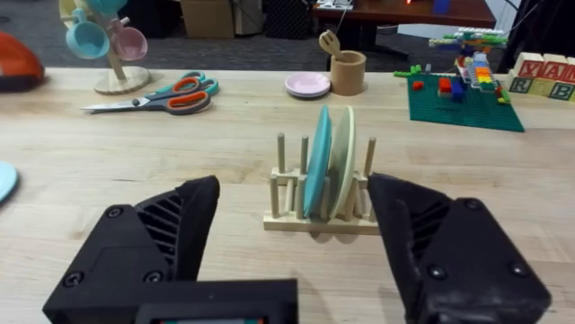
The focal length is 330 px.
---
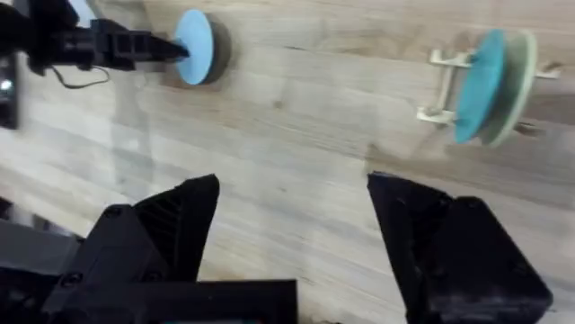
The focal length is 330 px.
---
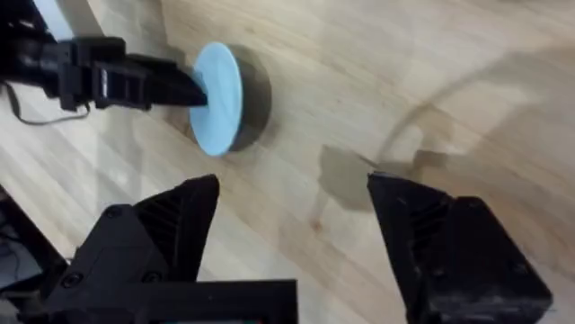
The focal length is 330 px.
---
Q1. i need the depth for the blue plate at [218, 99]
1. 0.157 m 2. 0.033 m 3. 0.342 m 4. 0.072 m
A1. 3

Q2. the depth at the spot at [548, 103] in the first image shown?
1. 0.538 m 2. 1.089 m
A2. 1

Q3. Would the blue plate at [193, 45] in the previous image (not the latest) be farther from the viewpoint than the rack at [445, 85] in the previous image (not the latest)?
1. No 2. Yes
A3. 2

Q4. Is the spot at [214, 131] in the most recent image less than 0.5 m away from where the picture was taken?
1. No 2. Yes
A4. 2

